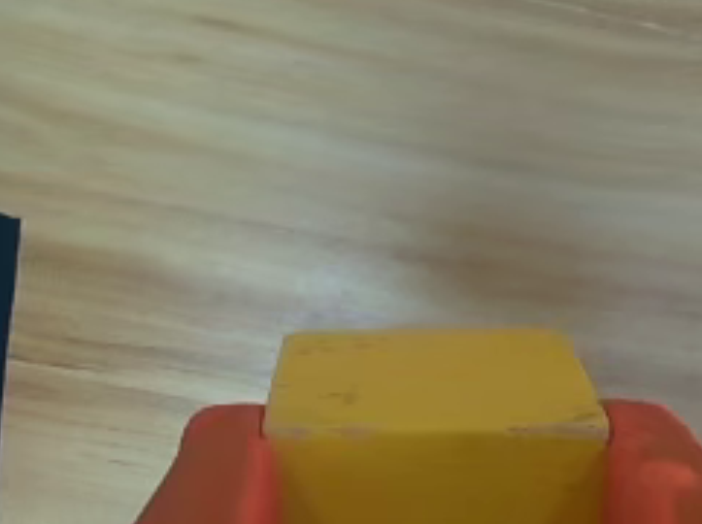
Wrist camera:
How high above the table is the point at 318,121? Approximately 0.0 centimetres.
